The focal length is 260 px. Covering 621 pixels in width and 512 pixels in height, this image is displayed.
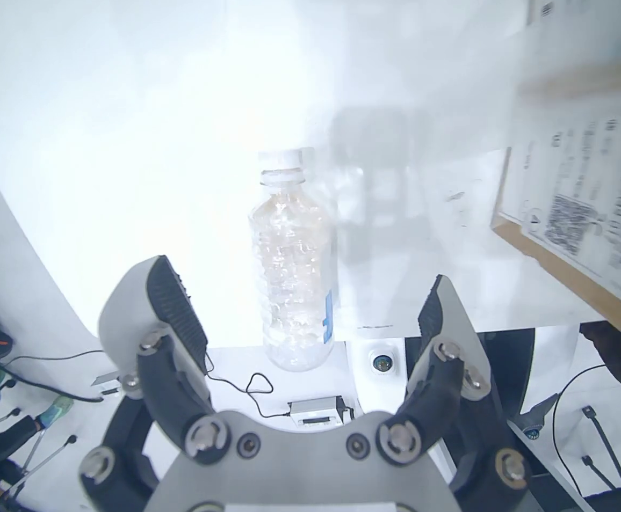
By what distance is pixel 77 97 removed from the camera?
19.4 centimetres

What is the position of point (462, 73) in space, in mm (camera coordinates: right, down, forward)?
(106, -127, 176)

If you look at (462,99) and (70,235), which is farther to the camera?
(70,235)

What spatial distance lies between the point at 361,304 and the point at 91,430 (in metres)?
2.319

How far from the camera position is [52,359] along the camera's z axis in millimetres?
1312

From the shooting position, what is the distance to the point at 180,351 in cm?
8.5

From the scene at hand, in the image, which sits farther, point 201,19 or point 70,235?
point 70,235

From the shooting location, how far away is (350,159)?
205mm

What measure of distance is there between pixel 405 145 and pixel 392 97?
0.035 meters

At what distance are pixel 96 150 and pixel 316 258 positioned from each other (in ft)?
0.686

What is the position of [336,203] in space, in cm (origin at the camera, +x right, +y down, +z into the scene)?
(2.2, -4.5, 21.9)

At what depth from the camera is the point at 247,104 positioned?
0.193 m

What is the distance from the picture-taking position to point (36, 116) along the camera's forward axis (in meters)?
0.199

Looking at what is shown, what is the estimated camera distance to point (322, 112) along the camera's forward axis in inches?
7.59

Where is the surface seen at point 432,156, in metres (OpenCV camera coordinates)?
(0.094, -0.077, 0.199)

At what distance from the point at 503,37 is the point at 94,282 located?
0.413 m

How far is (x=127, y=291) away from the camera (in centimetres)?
9.1

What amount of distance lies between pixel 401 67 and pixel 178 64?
0.528 ft

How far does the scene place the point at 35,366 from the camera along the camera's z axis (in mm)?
1343

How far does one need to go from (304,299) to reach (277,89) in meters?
0.163
